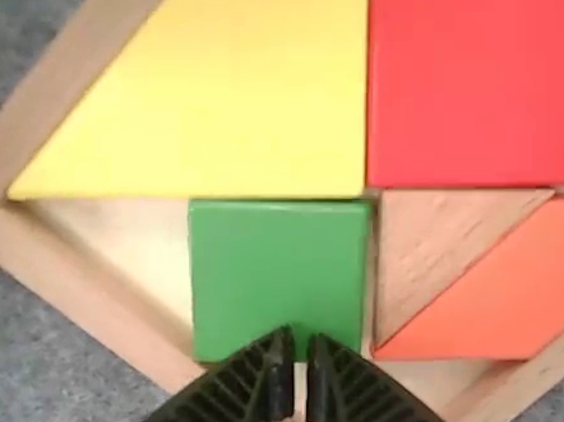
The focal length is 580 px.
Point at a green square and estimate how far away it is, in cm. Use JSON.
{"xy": [282, 276], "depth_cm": 11.9}
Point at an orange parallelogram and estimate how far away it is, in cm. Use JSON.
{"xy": [536, 276], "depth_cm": 12.1}
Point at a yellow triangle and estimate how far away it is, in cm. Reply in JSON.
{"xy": [231, 92], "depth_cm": 10.8}
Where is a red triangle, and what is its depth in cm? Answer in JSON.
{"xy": [498, 65], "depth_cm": 10.7}
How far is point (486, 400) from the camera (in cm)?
13.2
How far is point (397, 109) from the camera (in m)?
0.109
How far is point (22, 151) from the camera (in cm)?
11.1
